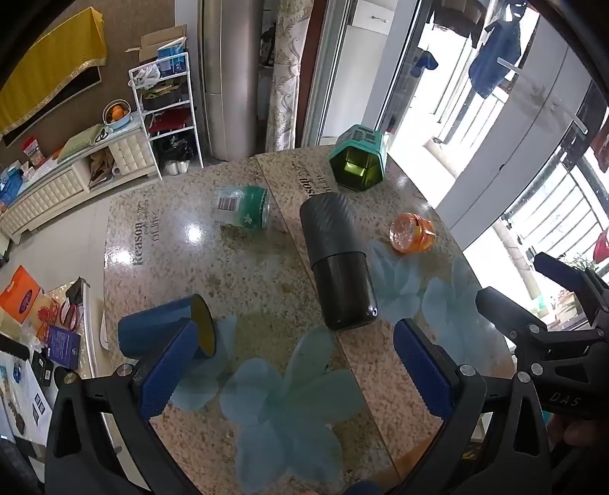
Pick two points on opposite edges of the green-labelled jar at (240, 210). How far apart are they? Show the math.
Actual span: about 6.2 cm
Endpoints: (239, 228), (243, 185)
Span in pixels = sqrt((243 - 239)^2 + (228 - 185)^2) = 43 px
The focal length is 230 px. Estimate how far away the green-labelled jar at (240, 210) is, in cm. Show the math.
Depth = focal length * actual span / span in pixels = 230 * 6.2 / 43 = 33.2 cm
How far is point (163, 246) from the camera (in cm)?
32.8
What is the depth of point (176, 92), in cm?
91.3
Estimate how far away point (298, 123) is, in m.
1.379
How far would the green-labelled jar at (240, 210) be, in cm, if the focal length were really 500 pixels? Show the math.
Depth = focal length * actual span / span in pixels = 500 * 6.2 / 43 = 72.1 cm
